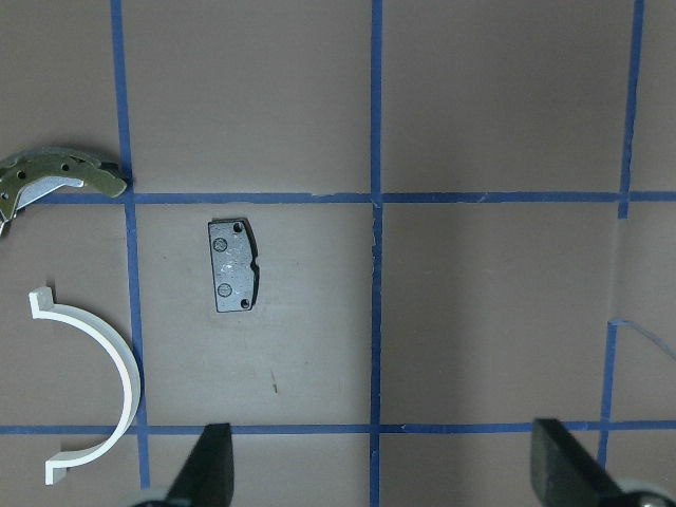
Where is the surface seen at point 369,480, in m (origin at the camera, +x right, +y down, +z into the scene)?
(0.030, 0.238, 0.519)

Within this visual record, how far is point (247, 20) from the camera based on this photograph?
45.2 cm

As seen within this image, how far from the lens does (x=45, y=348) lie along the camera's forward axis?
19.49 inches

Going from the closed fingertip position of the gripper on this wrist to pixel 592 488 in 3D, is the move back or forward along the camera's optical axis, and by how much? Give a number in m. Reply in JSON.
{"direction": "back", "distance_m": 0.051}

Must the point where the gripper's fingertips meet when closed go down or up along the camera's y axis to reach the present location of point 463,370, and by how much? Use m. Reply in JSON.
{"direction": "down", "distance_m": 0.060}

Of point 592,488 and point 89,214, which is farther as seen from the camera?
point 89,214

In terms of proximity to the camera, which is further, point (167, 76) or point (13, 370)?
point (13, 370)

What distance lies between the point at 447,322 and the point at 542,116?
219 millimetres

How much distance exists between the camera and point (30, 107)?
18.15 inches

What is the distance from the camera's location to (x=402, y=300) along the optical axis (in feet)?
1.612

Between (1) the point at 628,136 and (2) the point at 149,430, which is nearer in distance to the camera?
(1) the point at 628,136

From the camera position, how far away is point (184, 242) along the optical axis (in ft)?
1.578

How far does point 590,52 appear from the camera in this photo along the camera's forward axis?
0.459m

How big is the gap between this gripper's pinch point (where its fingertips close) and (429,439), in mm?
387

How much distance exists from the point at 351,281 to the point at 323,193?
0.091 meters

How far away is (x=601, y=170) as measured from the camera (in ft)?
1.559

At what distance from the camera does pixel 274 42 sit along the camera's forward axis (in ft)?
1.492

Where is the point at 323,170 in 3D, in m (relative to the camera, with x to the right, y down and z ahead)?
(-0.016, -0.082, 0.472)

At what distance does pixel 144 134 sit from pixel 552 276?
1.384 ft

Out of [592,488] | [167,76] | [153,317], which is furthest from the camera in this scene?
[153,317]

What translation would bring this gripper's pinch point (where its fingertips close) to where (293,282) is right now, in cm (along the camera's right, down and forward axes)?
(-6.0, -3.1, 32.8)

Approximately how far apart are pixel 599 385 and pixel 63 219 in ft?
1.852

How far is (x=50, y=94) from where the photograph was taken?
0.459 meters

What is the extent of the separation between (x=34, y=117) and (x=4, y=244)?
127 mm

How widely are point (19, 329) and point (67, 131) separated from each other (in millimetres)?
204

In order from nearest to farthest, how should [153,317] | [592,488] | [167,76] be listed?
[592,488]
[167,76]
[153,317]

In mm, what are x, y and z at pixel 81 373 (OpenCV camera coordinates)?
(-264, 120, 499)
